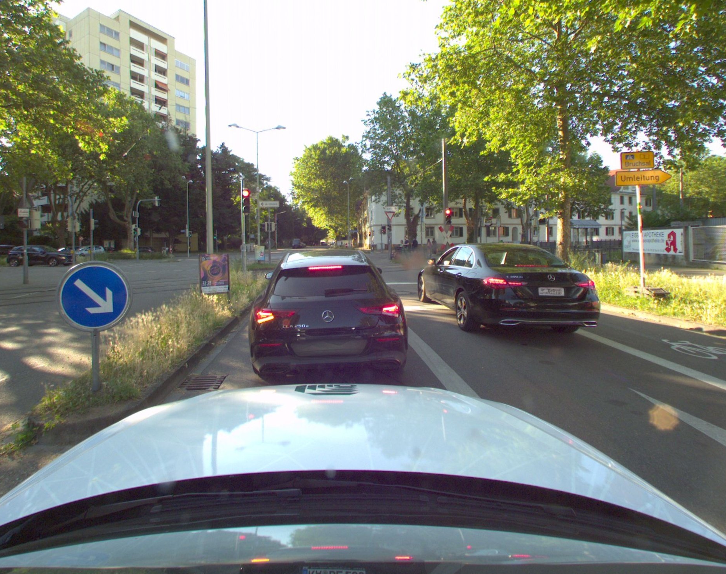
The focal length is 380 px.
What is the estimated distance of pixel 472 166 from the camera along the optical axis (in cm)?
3340

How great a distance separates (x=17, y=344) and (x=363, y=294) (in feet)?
19.8

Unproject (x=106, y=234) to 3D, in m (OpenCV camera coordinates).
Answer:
(-35.77, -6.99, 48.18)

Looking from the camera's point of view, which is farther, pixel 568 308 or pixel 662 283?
pixel 662 283

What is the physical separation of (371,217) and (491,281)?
5813 centimetres

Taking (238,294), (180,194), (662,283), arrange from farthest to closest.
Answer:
(180,194), (662,283), (238,294)

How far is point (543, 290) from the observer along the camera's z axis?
569 centimetres

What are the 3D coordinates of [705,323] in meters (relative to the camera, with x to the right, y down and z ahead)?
(5.71, 0.55, 7.24)

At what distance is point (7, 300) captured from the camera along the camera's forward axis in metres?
10.4

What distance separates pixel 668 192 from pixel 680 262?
195 feet

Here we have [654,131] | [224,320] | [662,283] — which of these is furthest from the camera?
[654,131]

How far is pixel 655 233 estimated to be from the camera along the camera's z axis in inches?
853

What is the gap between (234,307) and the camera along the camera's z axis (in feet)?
25.5

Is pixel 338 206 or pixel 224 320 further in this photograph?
pixel 338 206

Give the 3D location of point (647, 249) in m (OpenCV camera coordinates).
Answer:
(15.38, -2.15, 22.59)

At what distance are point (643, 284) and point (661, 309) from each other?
2867 millimetres

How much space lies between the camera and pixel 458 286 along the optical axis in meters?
6.67

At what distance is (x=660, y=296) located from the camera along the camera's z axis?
29.8ft

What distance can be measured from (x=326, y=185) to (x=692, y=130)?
163 feet

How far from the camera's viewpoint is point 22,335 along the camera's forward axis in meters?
6.24

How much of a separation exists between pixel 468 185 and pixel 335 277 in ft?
101

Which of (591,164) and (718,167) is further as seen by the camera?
(718,167)

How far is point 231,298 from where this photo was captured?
335 inches
